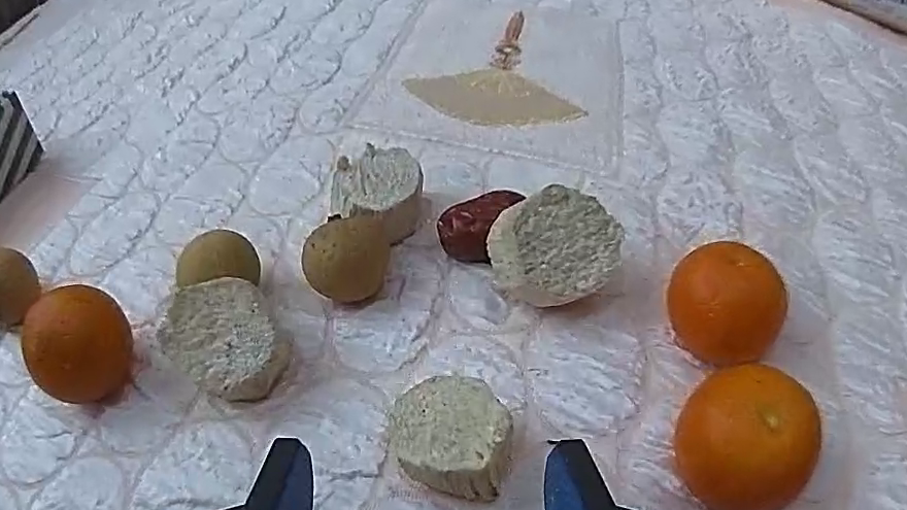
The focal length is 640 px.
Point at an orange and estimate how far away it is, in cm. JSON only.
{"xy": [747, 432], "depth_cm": 11.3}
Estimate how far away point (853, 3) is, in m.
0.274
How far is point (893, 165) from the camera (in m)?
0.198
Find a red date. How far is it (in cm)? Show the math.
Pixel: (466, 223)
Opposite edges: (452, 256), (491, 191)
Size in the image = √((491 - 452)² + (256 - 191)²) = 76 px
Real size ≈ 2.2 cm
Depth = focal length · real size / size in the image = 640 · 2.2 / 76 = 18.5 cm
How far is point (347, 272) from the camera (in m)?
0.167
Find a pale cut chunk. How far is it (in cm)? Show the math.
Pixel: (449, 428)
Opposite edges: (389, 418), (508, 447)
Size in the image = √((508 - 389)² + (447 - 418)²) = 122 px
Real size ≈ 2.7 cm
Depth = focal length · real size / size in the image = 640 · 2.7 / 122 = 14.2 cm
